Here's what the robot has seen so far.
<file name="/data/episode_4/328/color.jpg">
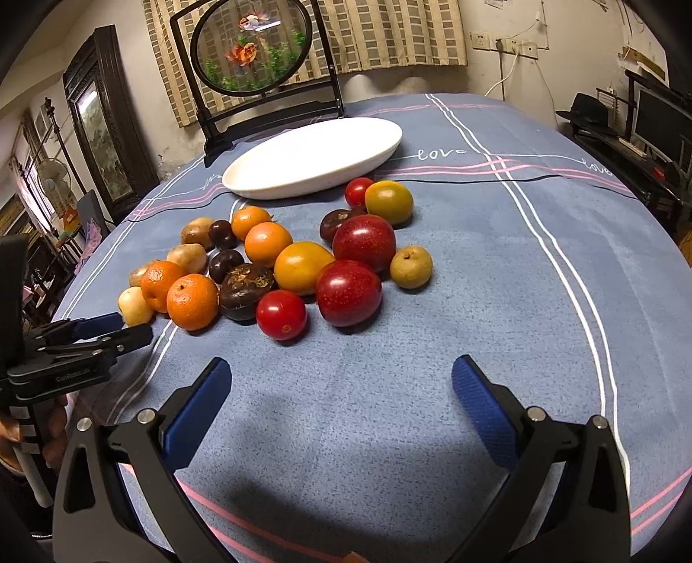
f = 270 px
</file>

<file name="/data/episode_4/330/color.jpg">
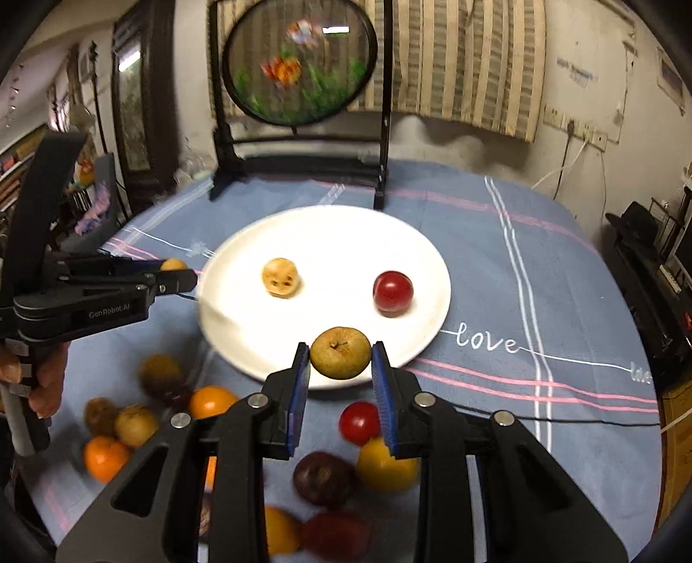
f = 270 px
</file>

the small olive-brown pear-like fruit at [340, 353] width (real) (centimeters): 3
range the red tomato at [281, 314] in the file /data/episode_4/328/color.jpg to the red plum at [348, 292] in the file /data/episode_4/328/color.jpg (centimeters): 4
